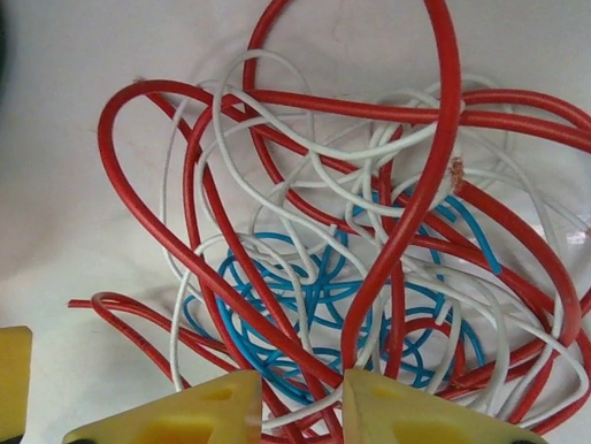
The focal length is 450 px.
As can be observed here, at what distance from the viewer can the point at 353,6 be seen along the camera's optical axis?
0.364ft

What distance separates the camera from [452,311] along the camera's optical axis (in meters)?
0.134

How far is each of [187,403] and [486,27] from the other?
10.0 cm

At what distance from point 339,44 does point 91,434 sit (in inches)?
3.98

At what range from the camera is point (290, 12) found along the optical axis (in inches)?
4.63

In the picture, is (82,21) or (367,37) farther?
(82,21)

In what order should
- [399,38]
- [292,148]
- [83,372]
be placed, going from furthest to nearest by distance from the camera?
[83,372], [292,148], [399,38]

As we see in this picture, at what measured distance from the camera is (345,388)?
0.087 m

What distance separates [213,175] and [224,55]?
4.0 centimetres

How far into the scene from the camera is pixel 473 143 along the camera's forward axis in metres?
0.114

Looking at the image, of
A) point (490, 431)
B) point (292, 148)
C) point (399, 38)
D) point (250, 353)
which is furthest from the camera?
point (250, 353)

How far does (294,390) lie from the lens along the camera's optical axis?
16.5 cm

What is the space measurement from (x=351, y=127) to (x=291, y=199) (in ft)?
0.097

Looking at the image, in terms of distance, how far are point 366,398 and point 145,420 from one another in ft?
0.119

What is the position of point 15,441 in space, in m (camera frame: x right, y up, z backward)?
(-0.117, -0.092, -0.186)

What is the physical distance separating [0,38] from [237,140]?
0.328 ft

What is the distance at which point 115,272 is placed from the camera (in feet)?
0.665

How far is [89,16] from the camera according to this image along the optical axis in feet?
0.472

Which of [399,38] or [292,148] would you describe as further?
[292,148]

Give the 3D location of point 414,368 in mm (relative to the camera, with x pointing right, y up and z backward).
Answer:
(40, -49, -151)

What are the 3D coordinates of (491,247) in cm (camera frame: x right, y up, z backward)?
(5.4, -0.7, -12.4)

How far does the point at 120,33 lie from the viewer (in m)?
0.142
